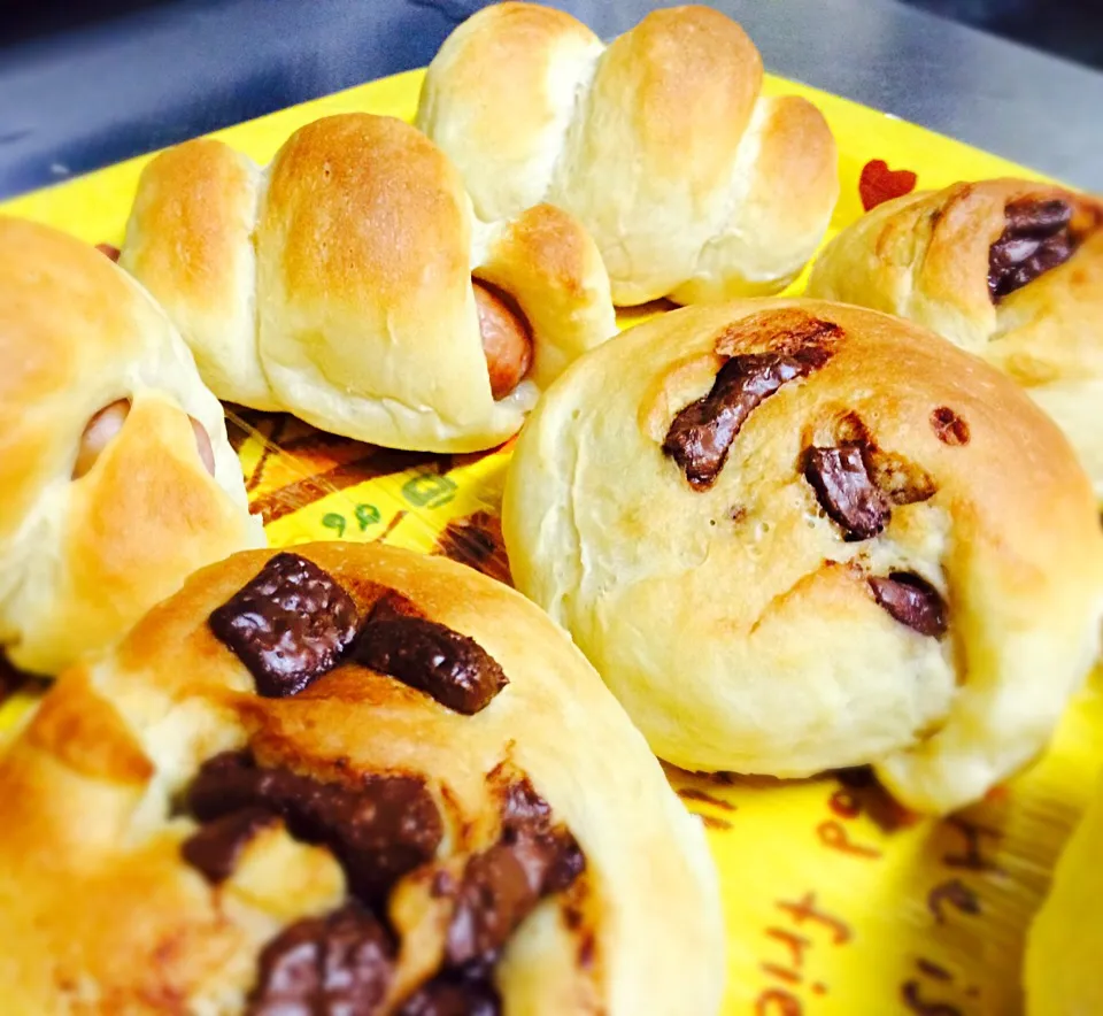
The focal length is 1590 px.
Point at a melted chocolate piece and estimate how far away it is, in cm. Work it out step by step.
Location: (332, 816)
Edges: (197, 777), (436, 846)
Span in pixels = √((436 - 197)² + (846 - 777)²) = 249 px
True span ≈ 2.7 cm
Distance from the camera = focal length · true span / span in pixels = 1590 · 2.7 / 249 = 17.2 cm
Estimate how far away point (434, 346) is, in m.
0.253
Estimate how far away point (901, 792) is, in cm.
21.8
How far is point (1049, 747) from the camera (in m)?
0.212
